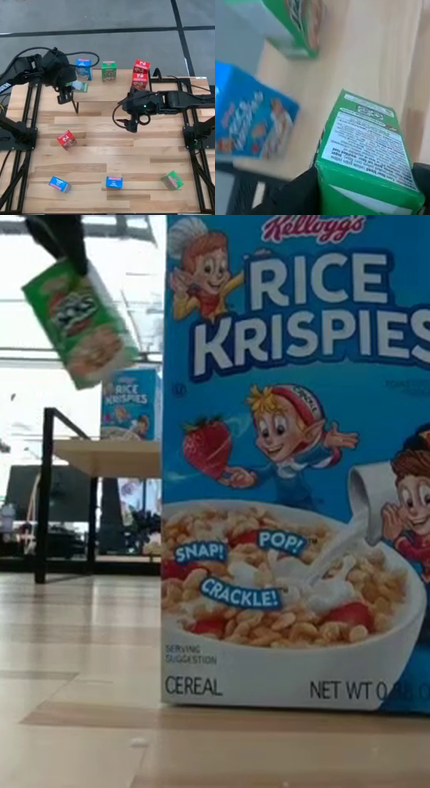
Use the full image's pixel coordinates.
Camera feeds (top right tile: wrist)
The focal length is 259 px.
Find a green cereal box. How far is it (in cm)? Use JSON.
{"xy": [363, 178], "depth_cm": 8.7}
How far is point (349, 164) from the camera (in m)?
0.092
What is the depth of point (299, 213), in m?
0.069
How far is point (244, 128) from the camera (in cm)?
23.8
